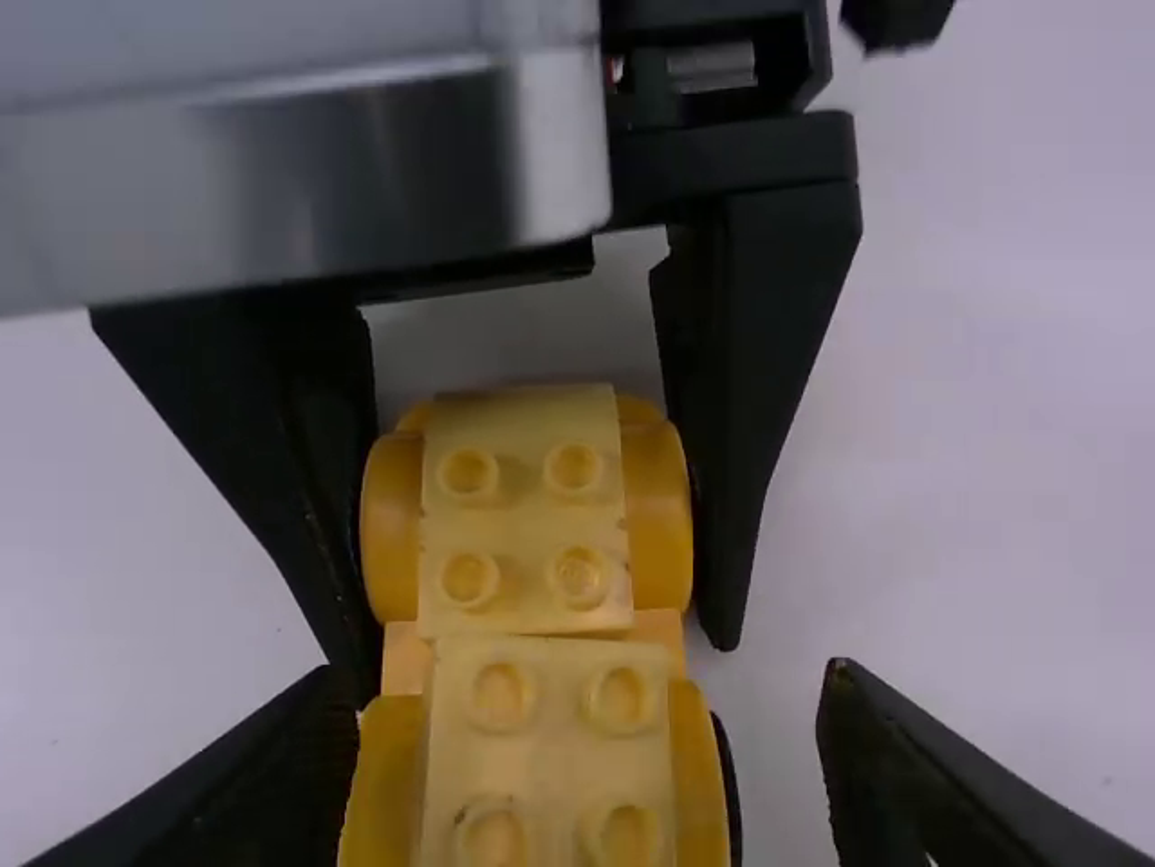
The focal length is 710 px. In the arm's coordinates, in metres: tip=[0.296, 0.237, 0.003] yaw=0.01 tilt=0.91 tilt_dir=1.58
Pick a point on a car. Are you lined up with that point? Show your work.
Car: at (551, 732)
Spot straight below the gripper: (584, 702)
Error right in the picture ≈ -0.004 m
Error up in the picture ≈ -0.003 m
Picture right, in the arm's axes = (cos(yaw), sin(yaw)) = (cos(0.01), sin(0.01)) = (1.000, 0.010)
Picture up, in the arm's axes = (-sin(yaw), cos(yaw)) = (-0.010, 1.000)
Move = error right * picture right + error up * picture up = -0.004 * (1.000, 0.010) + (-0.003) * (-0.010, 1.000) = (-0.004, -0.003) m
Goal = tip + move = (0.296, 0.237) + (-0.004, -0.003) = (0.292, 0.234) m
Length of the move = sqrt((-0.004)^2 + (-0.003)^2) = 0.005 m
Lined up (within 0.02 m)? 0.005 < 0.02, so yes
